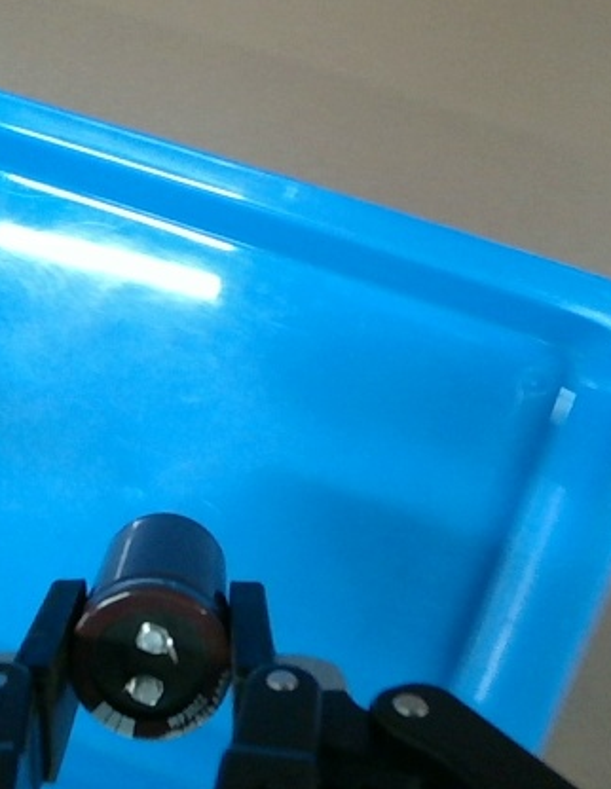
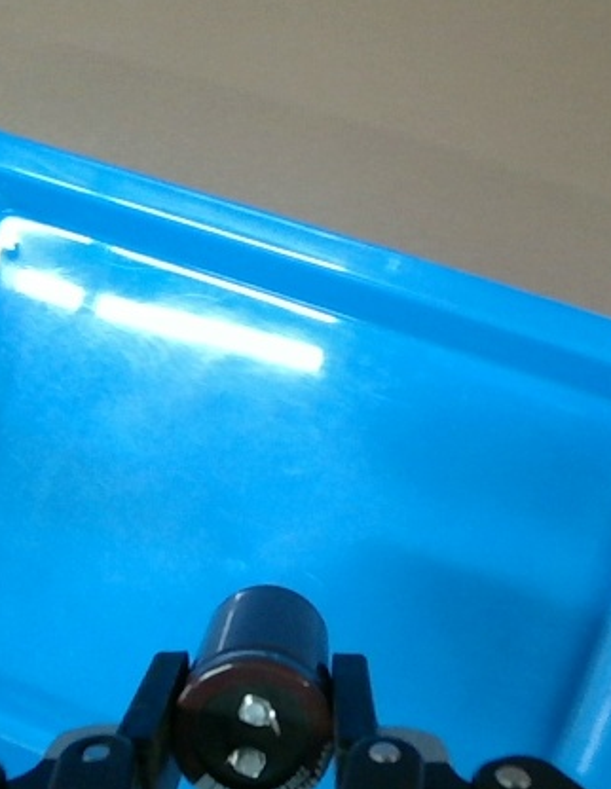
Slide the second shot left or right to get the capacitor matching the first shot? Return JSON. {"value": "left"}
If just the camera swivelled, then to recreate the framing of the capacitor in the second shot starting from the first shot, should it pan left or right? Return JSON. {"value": "left"}
